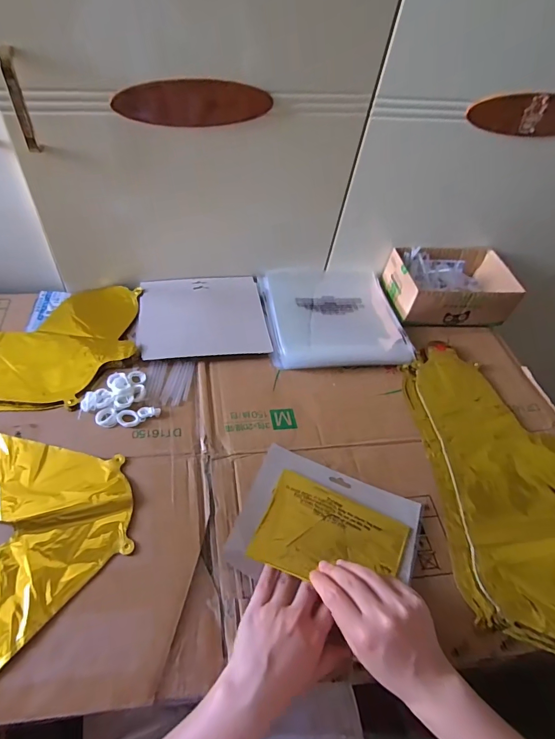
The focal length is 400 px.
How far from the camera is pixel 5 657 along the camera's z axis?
328mm

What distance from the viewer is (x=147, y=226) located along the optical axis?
2.109 ft

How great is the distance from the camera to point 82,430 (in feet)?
1.598

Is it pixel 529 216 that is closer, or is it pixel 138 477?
pixel 138 477

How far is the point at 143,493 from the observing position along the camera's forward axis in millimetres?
448

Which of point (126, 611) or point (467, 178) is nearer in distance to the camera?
point (126, 611)

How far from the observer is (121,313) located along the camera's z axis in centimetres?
63.1

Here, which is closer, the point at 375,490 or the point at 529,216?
the point at 375,490

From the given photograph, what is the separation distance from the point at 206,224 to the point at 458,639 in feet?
2.166

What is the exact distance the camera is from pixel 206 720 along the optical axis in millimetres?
289

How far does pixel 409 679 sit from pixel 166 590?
0.775ft

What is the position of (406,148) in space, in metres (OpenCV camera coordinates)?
(0.220, -0.387, 0.762)

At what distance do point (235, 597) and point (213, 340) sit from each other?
0.366m

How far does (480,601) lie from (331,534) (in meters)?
0.177

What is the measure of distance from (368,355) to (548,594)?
14.53 inches

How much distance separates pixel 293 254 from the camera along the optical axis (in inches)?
28.21

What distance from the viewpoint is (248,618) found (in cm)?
36.1

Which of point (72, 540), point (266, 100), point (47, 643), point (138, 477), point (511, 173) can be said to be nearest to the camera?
point (47, 643)

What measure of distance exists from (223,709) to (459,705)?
0.192 metres

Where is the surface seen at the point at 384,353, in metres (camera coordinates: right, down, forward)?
(0.163, -0.021, 0.654)

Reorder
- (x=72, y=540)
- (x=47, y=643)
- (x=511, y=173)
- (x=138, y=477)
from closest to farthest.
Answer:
(x=47, y=643) → (x=72, y=540) → (x=138, y=477) → (x=511, y=173)

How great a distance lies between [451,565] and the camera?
0.464 m

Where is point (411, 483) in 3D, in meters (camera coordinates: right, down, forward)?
(0.166, 0.149, 0.521)
